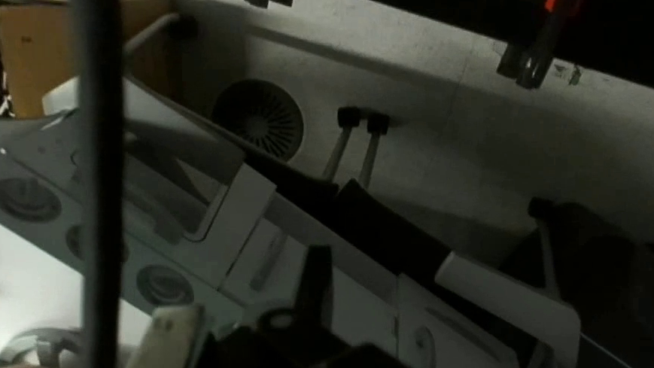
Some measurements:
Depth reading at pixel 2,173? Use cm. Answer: 55.1
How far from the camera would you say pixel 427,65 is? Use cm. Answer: 127.1
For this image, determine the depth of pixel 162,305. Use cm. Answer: 53.4
